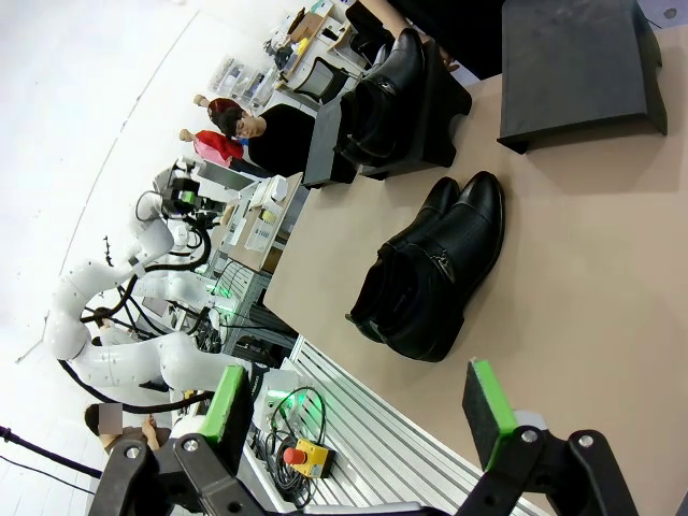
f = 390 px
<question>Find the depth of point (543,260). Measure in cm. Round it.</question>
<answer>It's about 41 cm away.</answer>
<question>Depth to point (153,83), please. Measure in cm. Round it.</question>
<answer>It's roughly 444 cm from the lens.</answer>
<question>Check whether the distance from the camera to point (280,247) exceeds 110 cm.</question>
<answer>yep</answer>
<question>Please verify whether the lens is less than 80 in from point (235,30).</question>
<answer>nope</answer>
